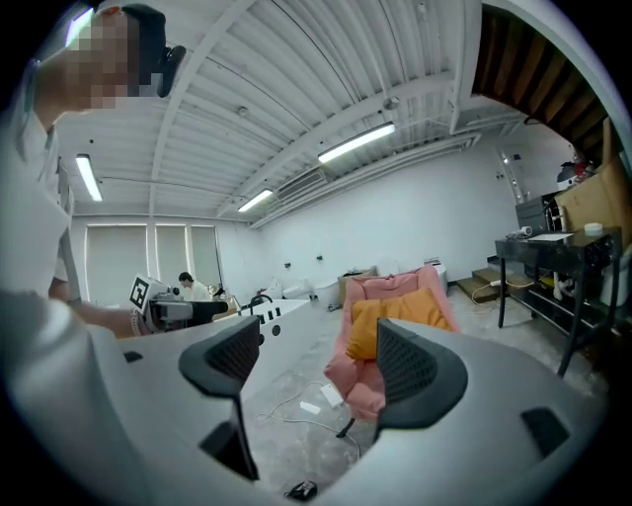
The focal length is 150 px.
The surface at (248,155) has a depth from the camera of 2.09 m.
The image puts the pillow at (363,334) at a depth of 0.66 m.
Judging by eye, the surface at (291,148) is 2.05 m from the camera.
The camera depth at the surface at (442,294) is 0.67 m.
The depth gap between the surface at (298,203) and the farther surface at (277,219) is 0.99 m.
